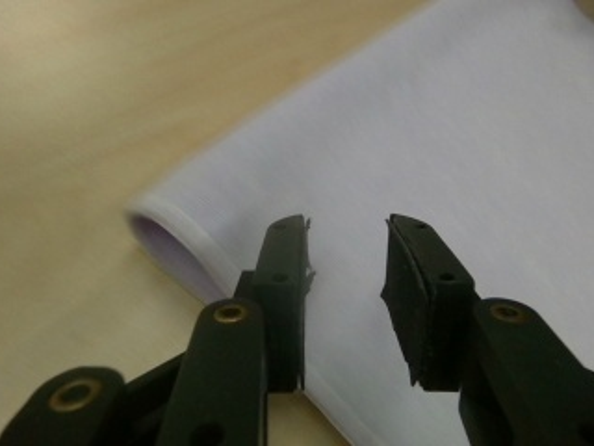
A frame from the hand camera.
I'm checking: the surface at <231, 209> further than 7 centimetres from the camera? yes
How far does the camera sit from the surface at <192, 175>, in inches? Roughly 6 inches from the viewpoint.
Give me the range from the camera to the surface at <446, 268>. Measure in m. The depth is 0.08 metres.
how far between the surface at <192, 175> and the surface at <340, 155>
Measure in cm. Around 7 centimetres.
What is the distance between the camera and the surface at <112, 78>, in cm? It's roughly 20 centimetres from the lens.
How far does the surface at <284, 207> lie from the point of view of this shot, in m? Estimated at 0.17 metres.
